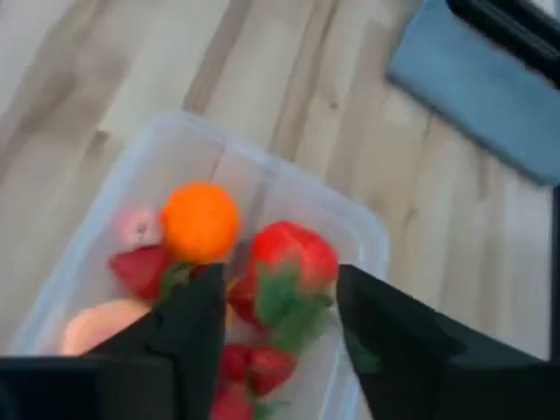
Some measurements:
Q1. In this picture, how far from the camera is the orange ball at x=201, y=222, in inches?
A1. Estimated at 8.8 in.

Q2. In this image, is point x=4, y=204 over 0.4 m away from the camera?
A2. No.

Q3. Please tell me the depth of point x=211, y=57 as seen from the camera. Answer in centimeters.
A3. Depth: 30.5 cm.

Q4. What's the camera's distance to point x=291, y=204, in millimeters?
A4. I'd estimate 301 mm.

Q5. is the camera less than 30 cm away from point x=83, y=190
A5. Yes.

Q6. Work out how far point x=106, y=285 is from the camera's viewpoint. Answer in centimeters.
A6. It's about 22.7 cm away.

